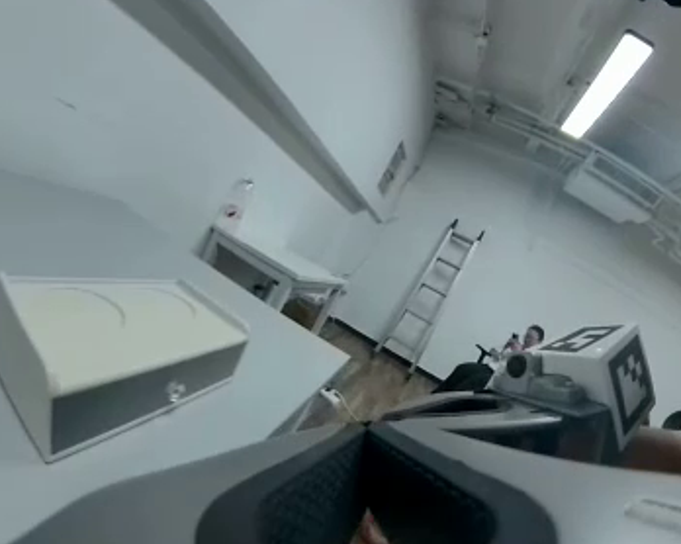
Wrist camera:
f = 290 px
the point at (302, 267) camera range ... 1.6 m.
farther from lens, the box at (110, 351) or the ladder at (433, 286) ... The ladder.
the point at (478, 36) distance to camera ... 1.7 m.
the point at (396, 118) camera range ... 2.3 m.
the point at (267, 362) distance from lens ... 0.4 m.
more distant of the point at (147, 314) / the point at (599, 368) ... The point at (147, 314).
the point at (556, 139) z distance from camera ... 2.4 m.
